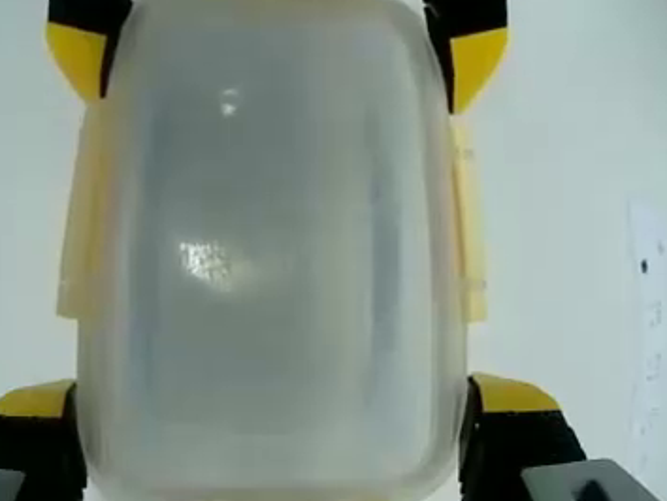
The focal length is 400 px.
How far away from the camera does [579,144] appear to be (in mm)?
241

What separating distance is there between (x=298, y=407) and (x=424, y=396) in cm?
4.2

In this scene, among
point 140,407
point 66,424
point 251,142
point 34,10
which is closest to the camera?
point 66,424

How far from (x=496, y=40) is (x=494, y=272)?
128 mm

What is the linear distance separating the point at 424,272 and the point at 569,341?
14.9cm

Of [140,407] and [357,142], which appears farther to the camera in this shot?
[357,142]

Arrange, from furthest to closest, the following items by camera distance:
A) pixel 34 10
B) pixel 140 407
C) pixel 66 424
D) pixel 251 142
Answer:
pixel 34 10 > pixel 251 142 > pixel 140 407 > pixel 66 424

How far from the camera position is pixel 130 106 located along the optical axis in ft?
0.38

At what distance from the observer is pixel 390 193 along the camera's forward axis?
138mm

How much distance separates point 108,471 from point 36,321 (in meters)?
0.09

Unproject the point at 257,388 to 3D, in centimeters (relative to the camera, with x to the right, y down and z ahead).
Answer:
(-2.2, 4.3, 11.7)

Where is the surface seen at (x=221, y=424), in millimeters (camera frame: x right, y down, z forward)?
(-32, 55, 112)

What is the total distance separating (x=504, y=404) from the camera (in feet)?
0.31

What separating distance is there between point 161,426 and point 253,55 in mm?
131

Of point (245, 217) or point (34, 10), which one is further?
point (34, 10)

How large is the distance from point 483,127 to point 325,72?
12.2 centimetres

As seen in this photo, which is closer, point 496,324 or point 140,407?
point 140,407

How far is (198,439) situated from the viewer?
4.31 inches

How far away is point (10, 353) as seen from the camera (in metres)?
0.14

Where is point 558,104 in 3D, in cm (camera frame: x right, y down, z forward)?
(16.7, -9.6, 24.2)

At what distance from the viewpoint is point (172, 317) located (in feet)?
0.38

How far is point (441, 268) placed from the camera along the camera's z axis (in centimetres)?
13.7

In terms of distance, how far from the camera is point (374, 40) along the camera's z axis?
13.8 cm
